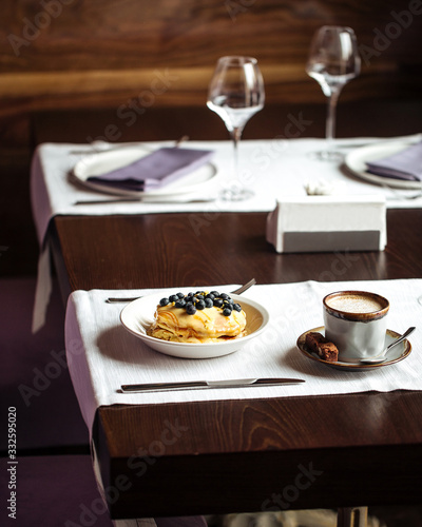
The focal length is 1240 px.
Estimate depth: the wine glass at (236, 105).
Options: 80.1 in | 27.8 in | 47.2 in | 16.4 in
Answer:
80.1 in
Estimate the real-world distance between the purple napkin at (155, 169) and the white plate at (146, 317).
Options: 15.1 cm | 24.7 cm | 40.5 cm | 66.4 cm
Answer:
66.4 cm
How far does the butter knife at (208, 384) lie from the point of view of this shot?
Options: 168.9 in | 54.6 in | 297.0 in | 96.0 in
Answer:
54.6 in
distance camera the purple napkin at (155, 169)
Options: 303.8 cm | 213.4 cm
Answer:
213.4 cm
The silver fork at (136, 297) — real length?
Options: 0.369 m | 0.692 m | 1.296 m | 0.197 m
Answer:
0.197 m
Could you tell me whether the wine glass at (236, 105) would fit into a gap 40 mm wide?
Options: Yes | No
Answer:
No
